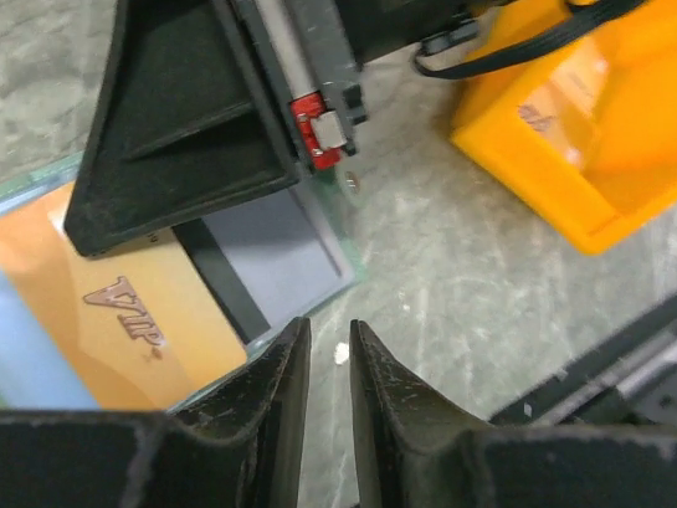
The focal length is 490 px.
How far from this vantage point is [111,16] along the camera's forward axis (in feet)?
0.619

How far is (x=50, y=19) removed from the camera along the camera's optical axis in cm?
17.8

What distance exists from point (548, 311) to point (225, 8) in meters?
0.265

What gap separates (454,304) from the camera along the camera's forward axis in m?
0.268

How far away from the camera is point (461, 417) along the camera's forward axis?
70 millimetres

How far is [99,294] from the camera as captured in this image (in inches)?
6.55

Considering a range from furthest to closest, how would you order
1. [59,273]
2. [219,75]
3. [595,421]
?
[595,421] → [59,273] → [219,75]

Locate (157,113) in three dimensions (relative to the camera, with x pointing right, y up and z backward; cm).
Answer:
(-5.3, 4.1, -14.3)

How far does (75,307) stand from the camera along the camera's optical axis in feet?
0.538

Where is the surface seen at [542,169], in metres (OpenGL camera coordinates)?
(0.104, 0.043, -0.249)

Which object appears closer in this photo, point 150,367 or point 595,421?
point 150,367

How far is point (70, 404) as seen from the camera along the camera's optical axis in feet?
0.543

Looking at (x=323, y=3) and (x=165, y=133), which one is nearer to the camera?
(x=323, y=3)

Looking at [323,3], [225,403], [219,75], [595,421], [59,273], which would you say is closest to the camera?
[225,403]

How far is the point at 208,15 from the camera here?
134 millimetres

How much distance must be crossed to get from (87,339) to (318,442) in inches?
4.41

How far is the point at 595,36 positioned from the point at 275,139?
0.293 metres

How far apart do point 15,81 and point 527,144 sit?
8.57 inches

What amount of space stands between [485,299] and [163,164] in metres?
0.197

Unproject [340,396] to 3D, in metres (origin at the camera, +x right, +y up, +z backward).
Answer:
(0.001, -0.068, -0.229)

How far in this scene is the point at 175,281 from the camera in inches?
6.91

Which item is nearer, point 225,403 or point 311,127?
point 225,403

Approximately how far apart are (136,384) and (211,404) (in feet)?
0.372
